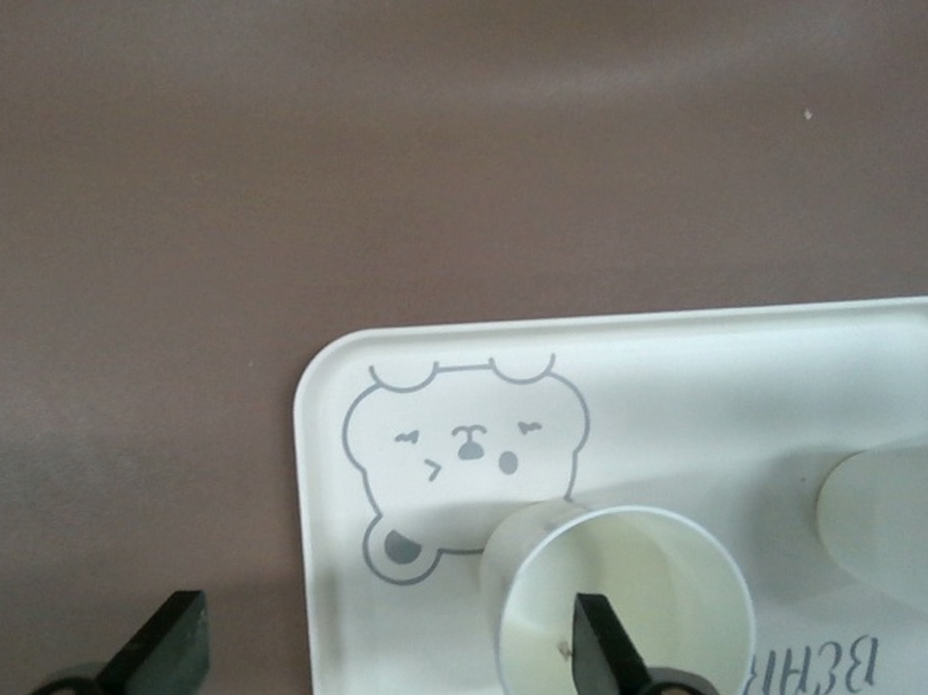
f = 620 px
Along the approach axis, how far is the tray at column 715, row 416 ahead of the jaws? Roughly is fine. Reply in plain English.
Approximately 109 mm.
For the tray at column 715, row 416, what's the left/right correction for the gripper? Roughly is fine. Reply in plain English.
Around 135 mm to the right.
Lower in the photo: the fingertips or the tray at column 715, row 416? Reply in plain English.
The fingertips are lower in the photo.
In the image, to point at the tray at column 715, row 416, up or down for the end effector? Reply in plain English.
Up from the camera's view.
